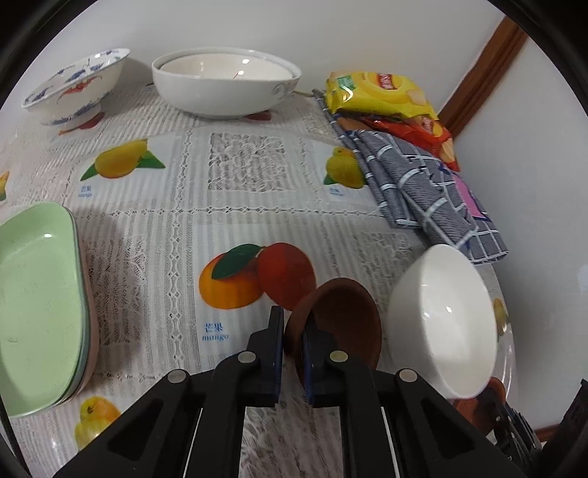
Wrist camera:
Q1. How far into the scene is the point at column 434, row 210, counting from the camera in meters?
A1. 0.176 metres

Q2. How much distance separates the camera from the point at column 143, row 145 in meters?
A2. 0.167 metres

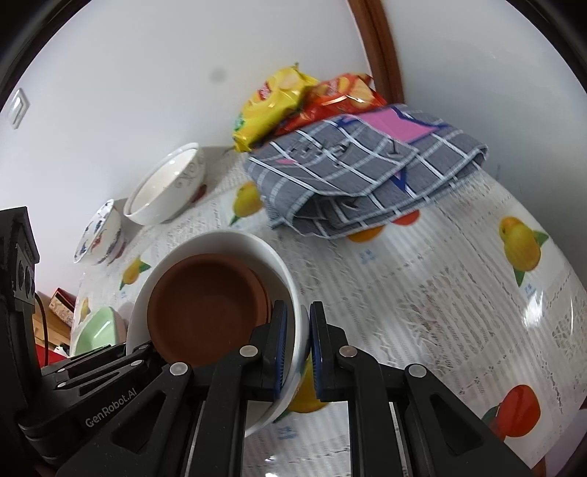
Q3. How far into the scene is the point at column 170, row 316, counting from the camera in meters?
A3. 0.116 metres

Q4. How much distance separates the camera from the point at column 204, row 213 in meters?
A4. 0.328 metres

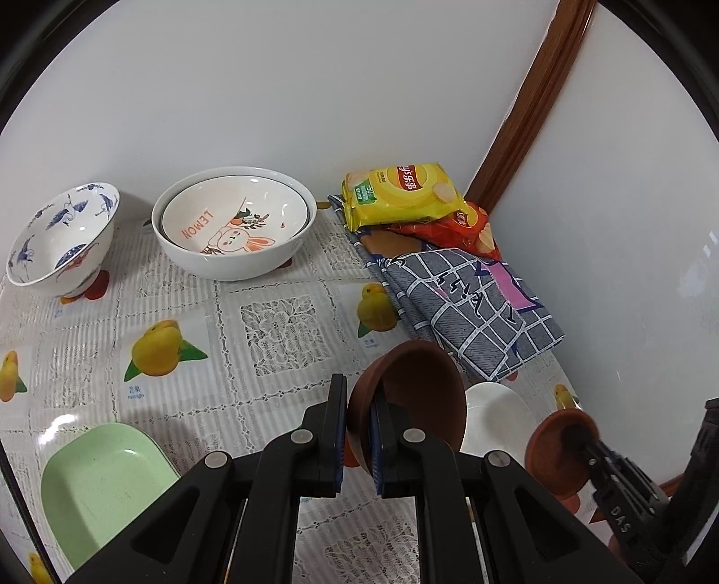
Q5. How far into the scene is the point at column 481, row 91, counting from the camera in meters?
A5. 0.351 metres

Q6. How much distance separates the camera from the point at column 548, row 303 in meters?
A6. 0.492 metres

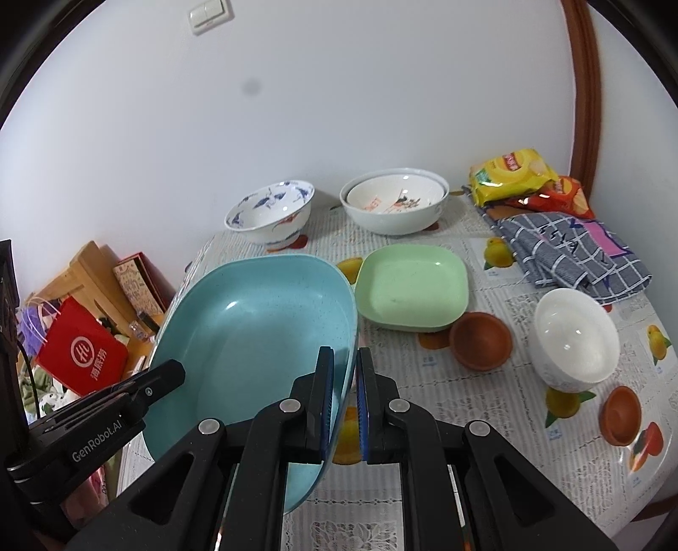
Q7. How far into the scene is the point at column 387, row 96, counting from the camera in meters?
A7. 0.393 metres

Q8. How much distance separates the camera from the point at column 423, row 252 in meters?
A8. 0.370 metres

